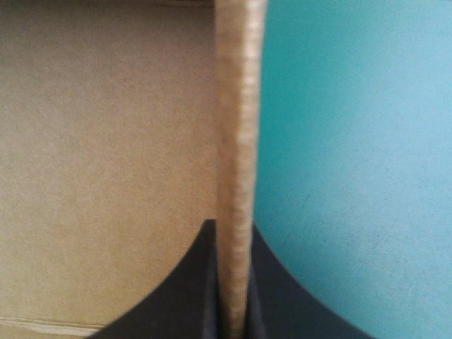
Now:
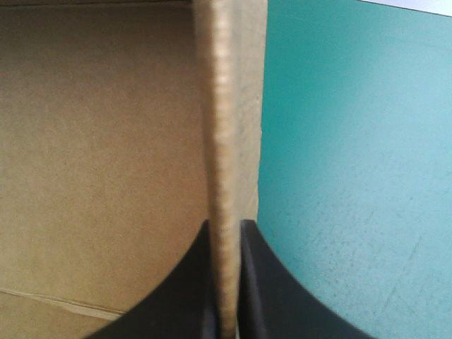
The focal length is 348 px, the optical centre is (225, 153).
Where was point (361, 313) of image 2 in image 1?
hidden
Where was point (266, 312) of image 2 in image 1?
on the gripper
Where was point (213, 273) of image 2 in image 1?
on the gripper
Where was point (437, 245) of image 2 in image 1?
[322, 194]
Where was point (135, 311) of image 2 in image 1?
on the gripper
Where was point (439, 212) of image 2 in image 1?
[326, 167]
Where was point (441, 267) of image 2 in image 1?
[325, 212]
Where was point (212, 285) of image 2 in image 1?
on the gripper
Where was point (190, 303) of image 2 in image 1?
on the gripper
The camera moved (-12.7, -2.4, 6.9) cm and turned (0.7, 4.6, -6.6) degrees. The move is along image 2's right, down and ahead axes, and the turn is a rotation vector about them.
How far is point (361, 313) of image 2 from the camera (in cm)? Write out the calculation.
Match in image 1: hidden, so can't triangulate
Depth ≈ 31.6 cm
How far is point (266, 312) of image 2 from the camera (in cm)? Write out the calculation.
Match in image 1: it moves with the camera, so can't triangulate
Depth ≈ 6.8 cm
